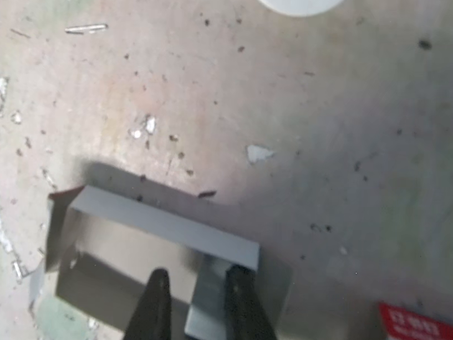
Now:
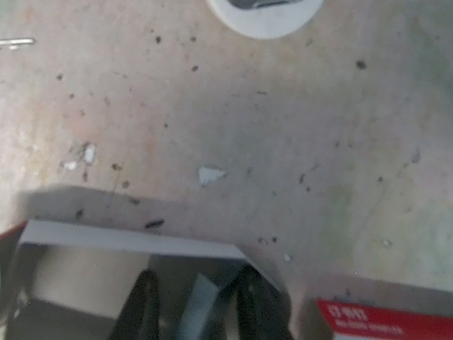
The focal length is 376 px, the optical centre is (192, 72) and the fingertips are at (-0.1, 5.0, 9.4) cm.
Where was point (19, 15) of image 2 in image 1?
[96, 6]
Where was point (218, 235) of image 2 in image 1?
[265, 216]
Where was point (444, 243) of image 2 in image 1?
out of view
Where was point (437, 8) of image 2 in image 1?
out of view
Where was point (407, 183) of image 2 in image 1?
out of view
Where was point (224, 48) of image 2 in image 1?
[269, 29]
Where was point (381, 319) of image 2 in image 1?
out of view
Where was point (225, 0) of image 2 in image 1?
out of view
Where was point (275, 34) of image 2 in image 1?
[313, 11]
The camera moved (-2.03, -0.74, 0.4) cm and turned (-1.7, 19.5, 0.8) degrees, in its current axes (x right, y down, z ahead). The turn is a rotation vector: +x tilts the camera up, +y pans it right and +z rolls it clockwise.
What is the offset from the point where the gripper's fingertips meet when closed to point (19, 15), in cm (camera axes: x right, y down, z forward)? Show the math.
Match in image 1: (96, 6)
Lens distortion: small
With the camera's turn undone = (96, 6) rotated by (1.7, -19.5, -0.8) degrees = (-62, -15)
Disparity in x = -62 − 19 = -81 px
Pixels from centre = -62 − 192 = -254 px
Depth = (focal length × move right − pixels from centre × move ahead) ÷ disparity = (376 × (-2.03) − (-254) × 0.4) ÷ (-81) = (-763.28 − (-101.6)) ÷ (-81) = -661.68 ÷ (-81) = 8.2 cm
Right of the camera = (x − centre x) × depth ÷ focal length = (19 − 192) × 8.2 ÷ 376 = -3.8 cm
Down from the camera = (y − centre y) × depth ÷ focal length = (15 − 72) × 8.2 ÷ 376 = -1.2 cm
From the fingertips = (right, down, depth) − fingertips = (-3.8, -1.2, 8.2) − (-0.1, 5.0, 9.4) = (-3.7, -6.2, -1.2) cm
Would the fingertips close on that exact spot? no
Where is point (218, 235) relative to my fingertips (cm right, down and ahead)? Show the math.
Match in image 1: (265, 216)
Lens distortion: small
With the camera's turn undone = (265, 216) rotated by (1.7, -19.5, -0.8) degrees = (138, 202)
Disparity in x = 138 − 218 = -80 px
Pixels from centre = 138 − 192 = -54 px
Depth = (focal length × move right − pixels from centre × move ahead) ÷ disparity = (376 × (-2.03) − (-54) × 0.4) ÷ (-80) = (-763.28 − (-21.6)) ÷ (-80) = -741.68 ÷ (-80) = 9.3 cm
Right of the camera ≈ 0.6 cm
Down from the camera ≈ 3.7 cm
From the fingertips = (right, down, depth) − fingertips = (0.6, 3.7, 9.3) − (-0.1, 5.0, 9.4) = (0.7, -1.3, -0.1) cm
Would the fingertips close on that exact spot? maybe
